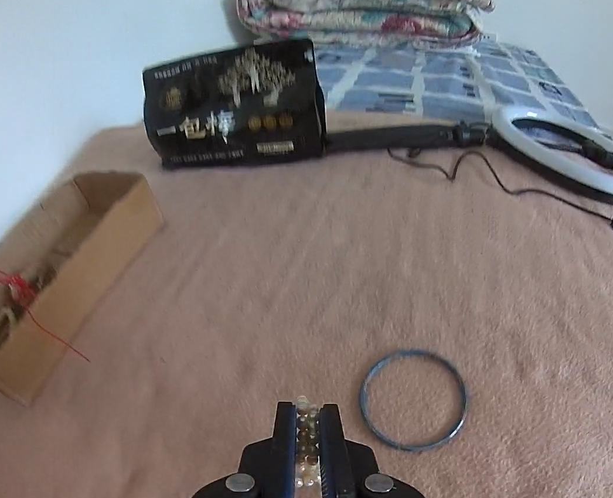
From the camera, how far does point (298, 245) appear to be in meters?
0.33

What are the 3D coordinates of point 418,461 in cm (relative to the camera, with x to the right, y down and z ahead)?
(6.8, 12.2, 17.7)

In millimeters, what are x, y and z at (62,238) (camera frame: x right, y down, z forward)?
(-318, -29, 399)

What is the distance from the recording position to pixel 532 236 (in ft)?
0.99

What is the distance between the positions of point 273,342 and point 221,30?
109.5 centimetres

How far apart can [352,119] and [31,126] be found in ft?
1.88

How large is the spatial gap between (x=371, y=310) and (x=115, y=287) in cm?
24.6

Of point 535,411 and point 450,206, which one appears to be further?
point 450,206

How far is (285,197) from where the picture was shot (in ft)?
1.26

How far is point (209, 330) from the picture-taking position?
26.7 cm

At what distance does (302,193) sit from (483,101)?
0.47 metres

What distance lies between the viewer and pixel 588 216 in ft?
1.04

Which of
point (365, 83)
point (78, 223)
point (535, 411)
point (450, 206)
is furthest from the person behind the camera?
point (365, 83)

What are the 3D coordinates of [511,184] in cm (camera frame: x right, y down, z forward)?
(23.3, -8.4, 36.5)

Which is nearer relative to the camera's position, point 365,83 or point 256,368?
point 256,368

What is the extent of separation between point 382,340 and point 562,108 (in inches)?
29.37

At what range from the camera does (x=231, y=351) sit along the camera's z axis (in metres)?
0.25

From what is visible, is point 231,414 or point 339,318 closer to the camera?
point 231,414

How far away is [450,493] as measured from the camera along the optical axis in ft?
0.52

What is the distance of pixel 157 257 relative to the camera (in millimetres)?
342

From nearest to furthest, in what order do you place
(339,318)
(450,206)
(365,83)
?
(339,318), (450,206), (365,83)

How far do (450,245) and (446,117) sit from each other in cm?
33.4

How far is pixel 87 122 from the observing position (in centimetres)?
63.0
